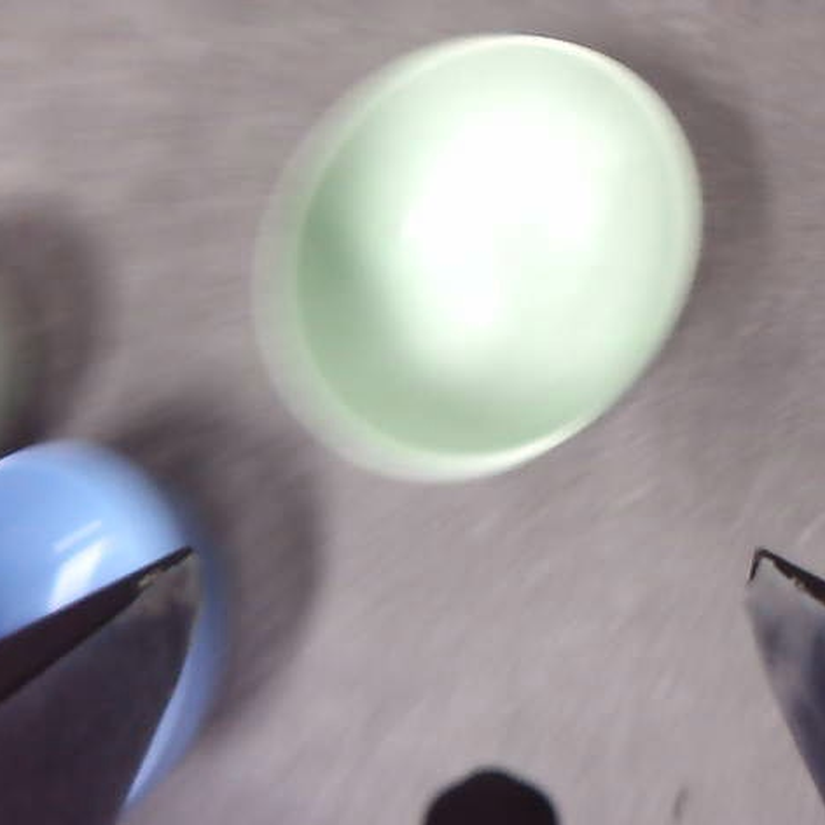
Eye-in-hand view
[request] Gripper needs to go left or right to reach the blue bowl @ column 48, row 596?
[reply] left
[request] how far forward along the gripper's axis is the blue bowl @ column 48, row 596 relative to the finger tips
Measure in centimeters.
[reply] 16.3 cm
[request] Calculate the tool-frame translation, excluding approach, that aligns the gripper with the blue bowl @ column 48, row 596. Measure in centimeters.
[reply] left: 17.7 cm; down: 11.5 cm
